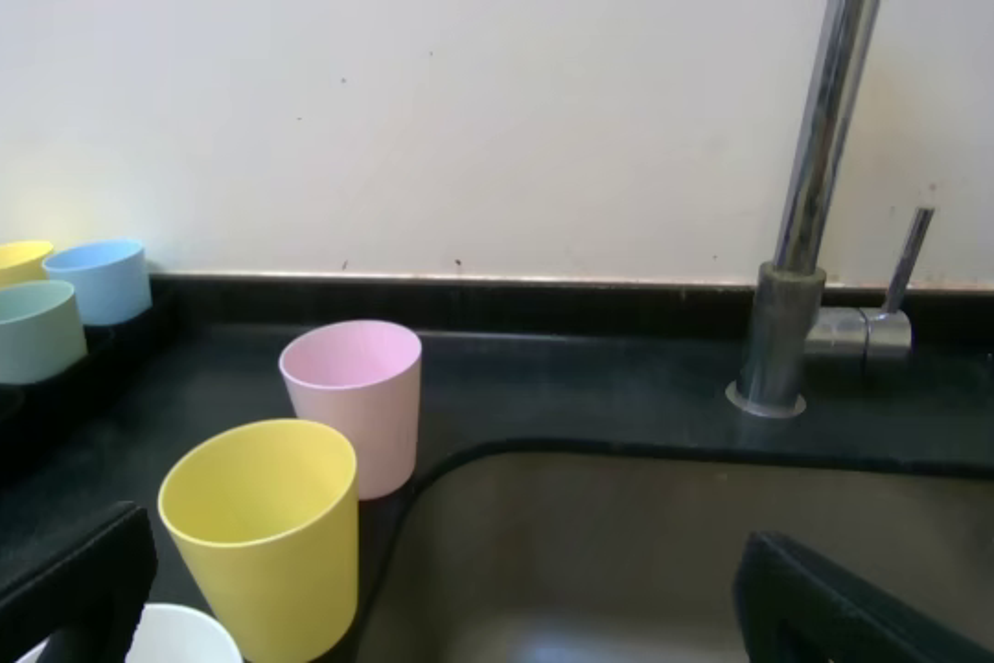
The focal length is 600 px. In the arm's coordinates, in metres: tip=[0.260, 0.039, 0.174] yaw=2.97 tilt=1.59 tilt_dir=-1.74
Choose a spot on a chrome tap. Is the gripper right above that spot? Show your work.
Chrome tap: at (816, 185)
Going straight down, the gripper lands: below the picture
Error right in the picture ≈ 0.210 m
Error up in the picture ≈ 0.281 m
Picture right, in the arm's axes = (cos(yaw), sin(yaw)) = (cos(2.97), sin(2.97)) = (-0.985, 0.171)
Picture up, in the arm's axes = (-sin(yaw), cos(yaw)) = (-0.171, -0.985)
Move = error right × picture right + error up × picture up = 0.210 × (-0.985, 0.171) + 0.281 × (-0.171, -0.985) = (-0.255, -0.241) m
Target = tip + move = (0.260, 0.039) + (-0.255, -0.241) = (0.005, -0.202) m
Length of the move = √((-0.255)² + (-0.241)²) = 0.351 m
Lined up (within 0.02 m)? 0.351 ≥ 0.02, so no
